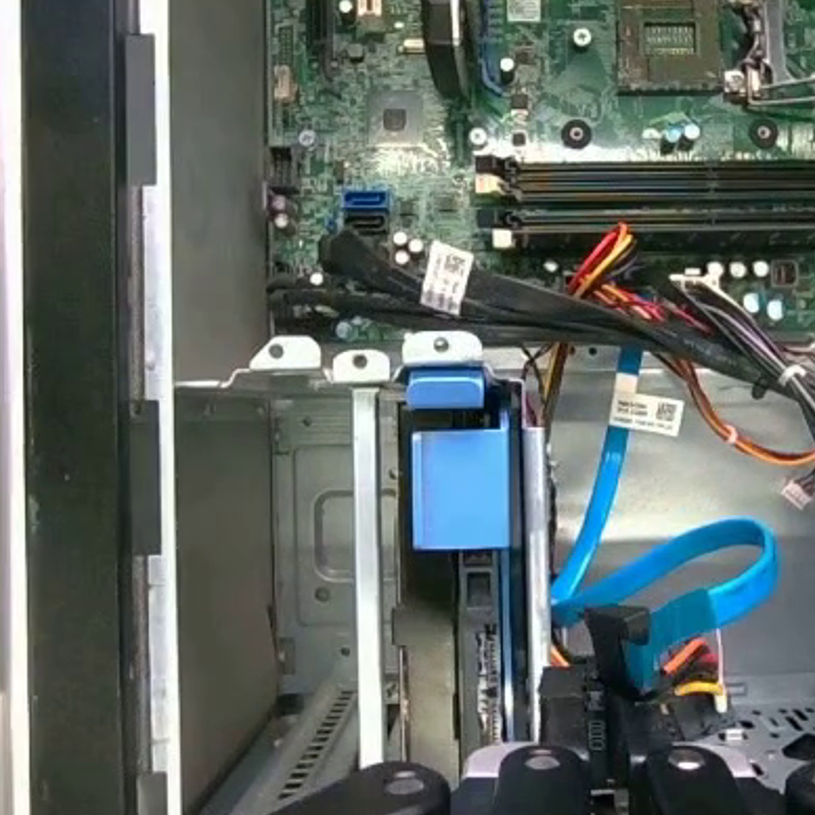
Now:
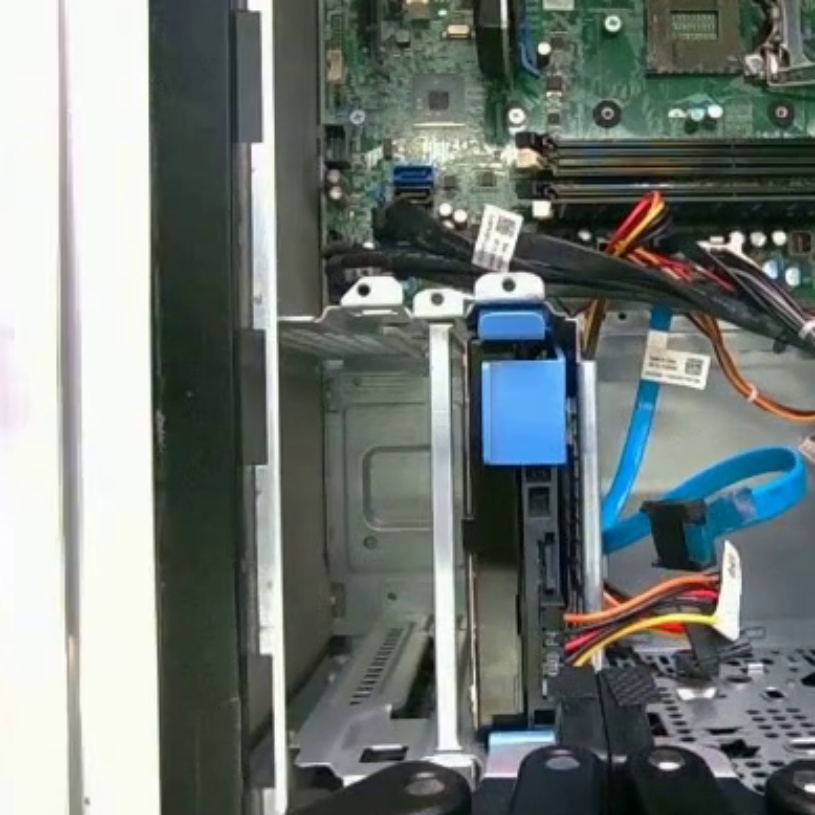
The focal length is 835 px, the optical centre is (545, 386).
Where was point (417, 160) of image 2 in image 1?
[372, 184]
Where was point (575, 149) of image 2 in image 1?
[541, 173]
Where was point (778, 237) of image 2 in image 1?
[759, 268]
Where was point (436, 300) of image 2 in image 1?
[359, 363]
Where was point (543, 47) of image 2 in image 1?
[506, 62]
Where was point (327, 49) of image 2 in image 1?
[275, 64]
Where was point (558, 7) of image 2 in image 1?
[523, 19]
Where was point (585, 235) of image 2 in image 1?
[551, 266]
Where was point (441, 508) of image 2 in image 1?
[365, 596]
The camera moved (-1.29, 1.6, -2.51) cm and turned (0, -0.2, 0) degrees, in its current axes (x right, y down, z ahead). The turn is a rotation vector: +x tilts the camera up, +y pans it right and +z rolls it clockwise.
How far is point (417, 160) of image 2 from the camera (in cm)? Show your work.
In image 1: (372, 184)
Lens distortion: small
With the camera's turn undone = (372, 184) rotated by (0, 0.2, 0) degrees = (375, 184)
Shift in x = 375 − 417 = -42 px
Pixels from centre = 375 − 545 = -170 px
Depth = (focal length × move right − pixels from centre × move ahead) ÷ shift = (835 × (-1.29) − (-170) × (-2.51)) ÷ (-42) = (-1077.15 − 426.7) ÷ (-42) = -1503.85 ÷ (-42) = 35.8 cm
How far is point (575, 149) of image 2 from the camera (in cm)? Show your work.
In image 1: (541, 173)
Lens distortion: small
With the camera's turn undone = (541, 173) rotated by (0, 0.2, 0) degrees = (544, 173)
Shift in x = 544 − 575 = -31 px
Pixels from centre = 544 − 545 = -1 px
Depth = (focal length × move right − pixels from centre × move ahead) ÷ shift = (835 × (-1.29) − (-1) × (-2.51)) ÷ (-31) = (-1077.15 − 2.51) ÷ (-31) = -1079.66 ÷ (-31) = 34.8 cm
